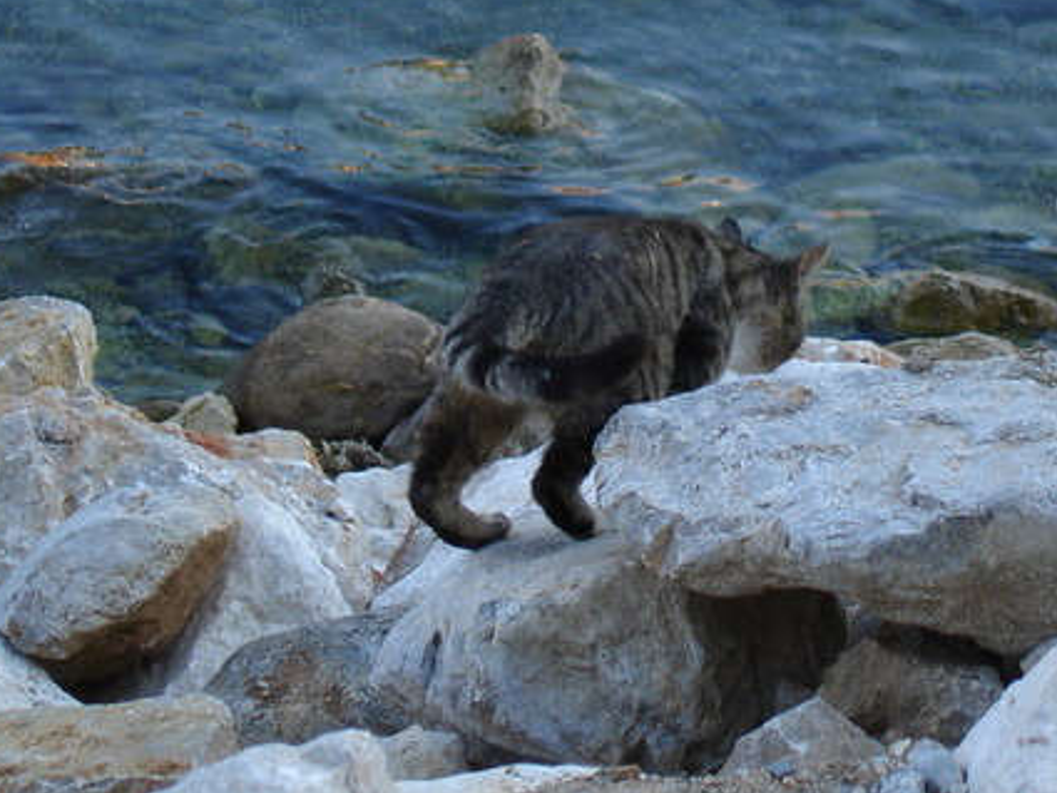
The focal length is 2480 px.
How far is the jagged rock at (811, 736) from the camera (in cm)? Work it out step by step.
Opposite edges: (730, 754), (882, 754)
True size ~ 26.2 cm
Size in pixels = 882 - 730 = 152 px
Distance = focal length * true size / size in pixels = 2480 * 26.2 / 152 = 427.5 cm
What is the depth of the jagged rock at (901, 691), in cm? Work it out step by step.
Opposite edges: (851, 643), (966, 733)
True size ~ 27.5 cm
Size in pixels = sqrt((966 - 851)**2 + (733 - 643)**2) = 146 px
Distance = focal length * true size / size in pixels = 2480 * 27.5 / 146 = 467.1 cm
